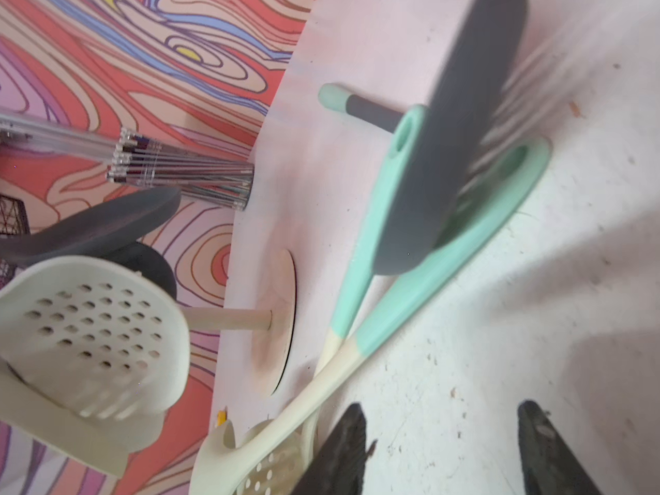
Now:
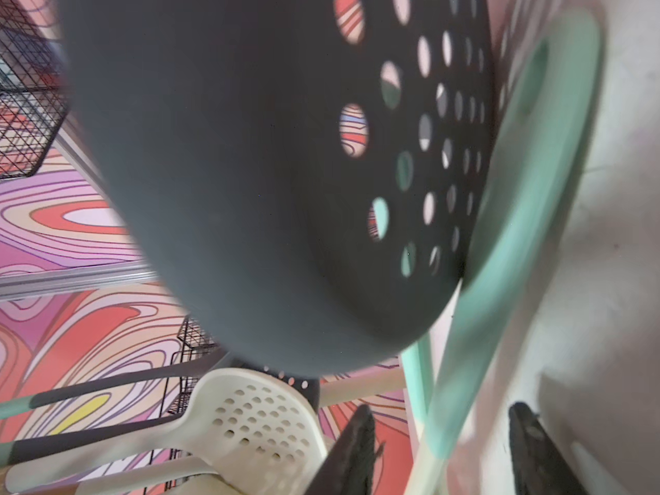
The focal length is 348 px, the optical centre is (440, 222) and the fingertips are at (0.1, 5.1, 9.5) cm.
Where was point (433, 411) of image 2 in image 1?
[355, 332]
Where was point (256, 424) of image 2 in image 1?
[91, 326]
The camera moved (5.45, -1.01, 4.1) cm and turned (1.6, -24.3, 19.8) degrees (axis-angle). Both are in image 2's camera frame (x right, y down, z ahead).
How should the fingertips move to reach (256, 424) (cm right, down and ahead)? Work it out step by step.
Same point in image 1: (91, 326)
Lens distortion: small
Without the rotation = (91, 326) rotated by (-1.6, 24.3, -19.8) degrees = (344, 377)
Parallax in x = 344 - 256 = 88 px
Pixels from centre = 344 - 440 = -96 px
Depth = (focal length × move right - pixels from centre × move ahead) / parallax = (348 × 5.45 - (-96) × 4.1) / 88 = (1896.6 - (-393.6)) / 88 = 2290.2 / 88 = 26.0 cm
Right of the camera ≈ -13.7 cm
Down from the camera ≈ 14.1 cm
Offset = (right, down, depth) - fingertips = (-13.7, 14.1, 26.0) - (0.1, 5.1, 9.5) = (-13.8, 9.0, 16.5) cm
Between the fingers? no
